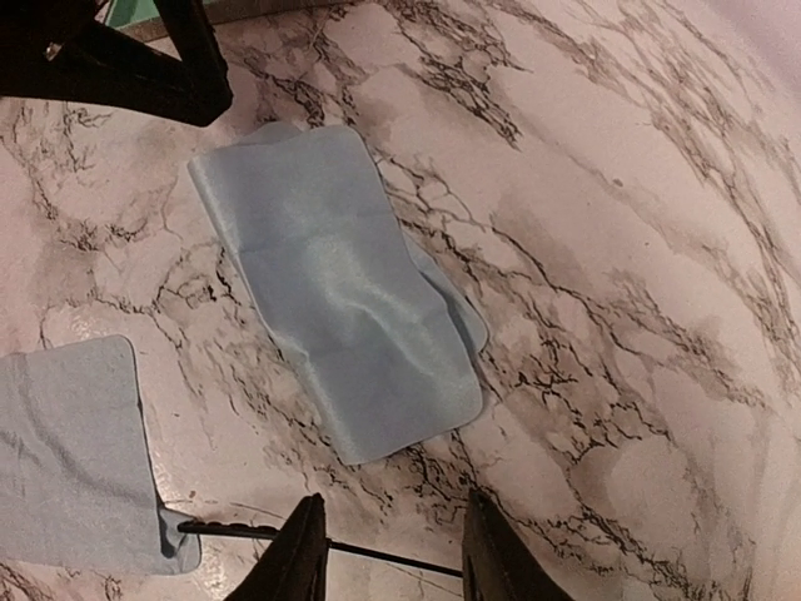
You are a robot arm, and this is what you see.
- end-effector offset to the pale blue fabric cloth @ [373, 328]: Left: 7 millimeters / up: 8 millimeters / forward: 77 millimeters.
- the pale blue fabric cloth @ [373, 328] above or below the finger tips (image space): Above.
